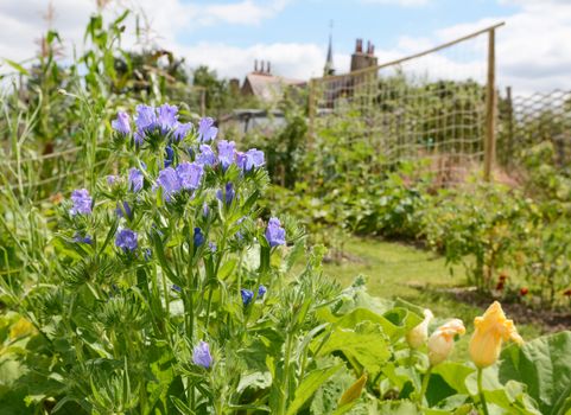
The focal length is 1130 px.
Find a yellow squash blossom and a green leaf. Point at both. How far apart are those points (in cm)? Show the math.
Yellow squash blossom: pixel (492, 336), depth ~ 217.5 cm
Green leaf: pixel (359, 345), depth ~ 211.2 cm
Gap across the image ~ 25.9 cm
Depth gap = 217.5 - 211.2 = 6.3 cm
Total distance = sqrt(gap across the image**2 + depth gap**2) = sqrt(25.9**2 + 6.3**2) = 26.7 cm
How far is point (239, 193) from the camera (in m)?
1.96
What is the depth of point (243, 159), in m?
1.95
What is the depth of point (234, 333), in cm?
191.5
